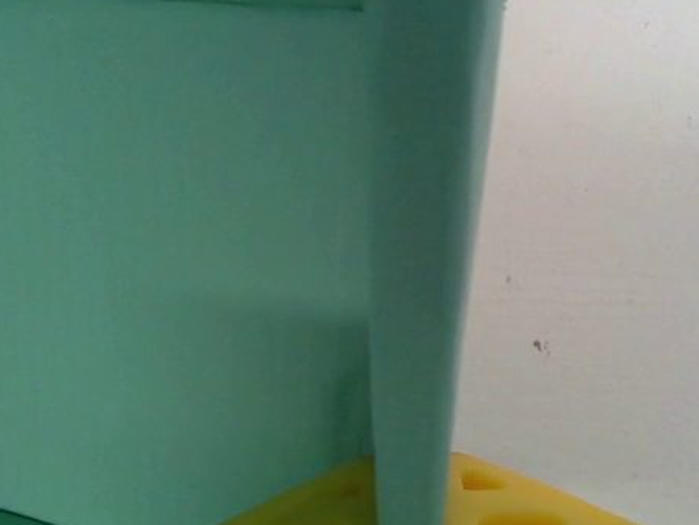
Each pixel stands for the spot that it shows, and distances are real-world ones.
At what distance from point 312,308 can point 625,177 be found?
11.7cm

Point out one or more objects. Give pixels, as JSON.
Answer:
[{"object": "thin upright wall", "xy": [428, 194]}]

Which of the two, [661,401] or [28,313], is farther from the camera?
[661,401]

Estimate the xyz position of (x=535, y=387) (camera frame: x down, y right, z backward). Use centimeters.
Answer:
(3.4, 5.1, -16.3)

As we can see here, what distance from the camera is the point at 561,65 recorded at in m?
0.191

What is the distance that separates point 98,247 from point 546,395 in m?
0.117

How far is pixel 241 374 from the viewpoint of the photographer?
0.122 meters

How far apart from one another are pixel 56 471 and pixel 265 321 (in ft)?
0.214

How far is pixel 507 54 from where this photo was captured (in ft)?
0.631

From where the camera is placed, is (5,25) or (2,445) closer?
(5,25)

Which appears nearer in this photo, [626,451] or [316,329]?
[316,329]

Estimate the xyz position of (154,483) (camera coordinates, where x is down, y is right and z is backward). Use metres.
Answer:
(0.048, -0.042, -0.135)

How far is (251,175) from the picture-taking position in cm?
11.1

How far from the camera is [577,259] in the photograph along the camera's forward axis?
173 millimetres

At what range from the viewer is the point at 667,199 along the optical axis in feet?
0.579

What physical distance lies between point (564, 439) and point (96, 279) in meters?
0.122

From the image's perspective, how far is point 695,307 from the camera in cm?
16.7

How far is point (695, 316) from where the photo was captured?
166 mm
